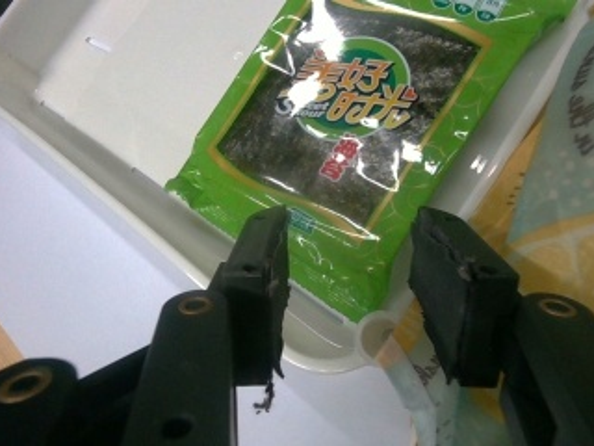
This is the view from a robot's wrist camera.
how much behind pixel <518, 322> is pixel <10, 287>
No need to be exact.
Approx. 7 in.

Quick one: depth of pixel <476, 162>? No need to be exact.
Approx. 6 in.

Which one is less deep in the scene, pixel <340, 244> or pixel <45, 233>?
Pixel <340, 244>.

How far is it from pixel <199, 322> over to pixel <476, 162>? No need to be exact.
Approx. 5 in.

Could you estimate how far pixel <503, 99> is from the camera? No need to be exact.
Approx. 6 in.

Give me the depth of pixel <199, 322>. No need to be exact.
Approx. 3 in.

